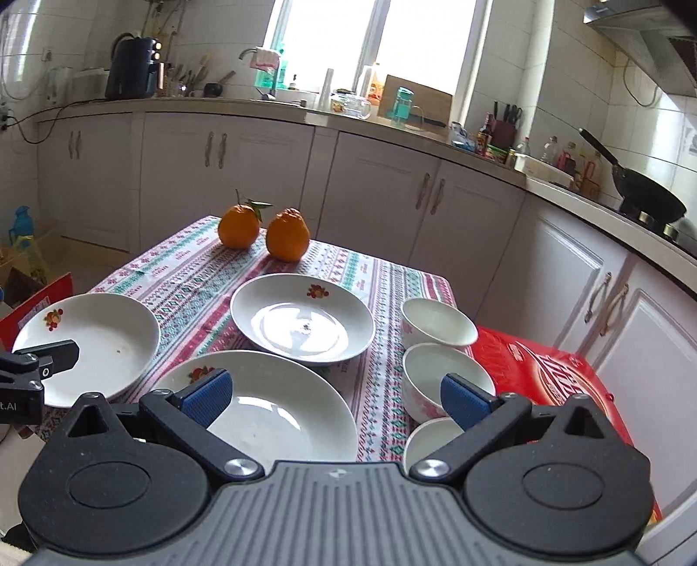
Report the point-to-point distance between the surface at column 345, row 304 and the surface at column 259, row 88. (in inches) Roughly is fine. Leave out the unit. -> 57
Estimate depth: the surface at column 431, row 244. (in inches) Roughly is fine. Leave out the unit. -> 48
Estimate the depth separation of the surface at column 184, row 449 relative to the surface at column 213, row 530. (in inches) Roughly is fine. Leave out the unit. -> 1
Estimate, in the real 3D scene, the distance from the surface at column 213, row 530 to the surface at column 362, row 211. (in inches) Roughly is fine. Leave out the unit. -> 48
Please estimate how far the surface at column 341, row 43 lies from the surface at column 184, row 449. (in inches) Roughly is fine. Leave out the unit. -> 74
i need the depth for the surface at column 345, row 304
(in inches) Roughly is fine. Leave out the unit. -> 18
